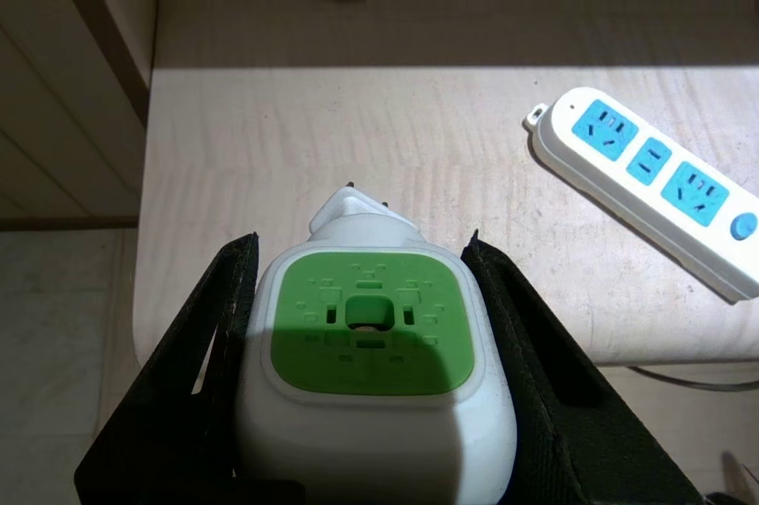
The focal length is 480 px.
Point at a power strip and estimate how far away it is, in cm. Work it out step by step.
Location: (656, 191)
Edges: (637, 231), (691, 153)
Apparent span = √((691 − 637)² + (231 − 153)²) = 95 px
Physical span ≈ 5.8 cm
Distance from the camera = focal length × physical span ÷ apparent span = 480 × 5.8 ÷ 95 = 29.3 cm
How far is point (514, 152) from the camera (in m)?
0.342
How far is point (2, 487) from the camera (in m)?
1.024
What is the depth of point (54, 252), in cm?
119.5
